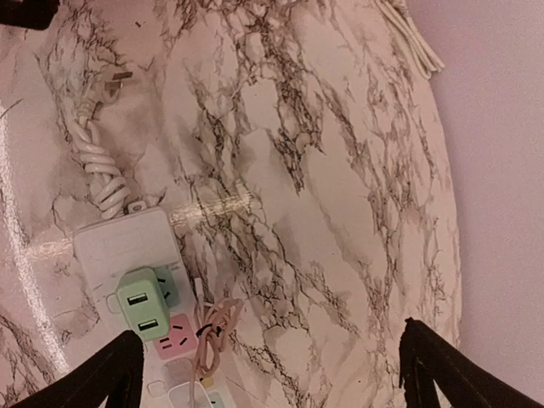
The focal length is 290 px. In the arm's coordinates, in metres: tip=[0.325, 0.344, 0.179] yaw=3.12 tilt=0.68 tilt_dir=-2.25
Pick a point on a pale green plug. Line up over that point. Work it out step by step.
Pale green plug: pixel (142, 302)
Where the gripper would land: (187, 280)
Error right in the picture ≈ -0.038 m
Error up in the picture ≈ -0.004 m
Picture right, in the arm's axes = (cos(yaw), sin(yaw)) = (cos(3.12), sin(3.12)) = (-1.000, 0.022)
Picture up, in the arm's axes = (-sin(yaw), cos(yaw)) = (-0.022, -1.000)
Move = error right × picture right + error up × picture up = -0.038 × (-1.000, 0.022) + (-0.004) × (-0.022, -1.000) = (0.038, 0.003) m
Target = tip + move = (0.325, 0.344) + (0.038, 0.003) = (0.363, 0.347) m
Distance to move = √(0.038² + 0.003²) = 0.038 m
Lined up before the move (within 0.02 m)? 0.038 ≥ 0.02, so no
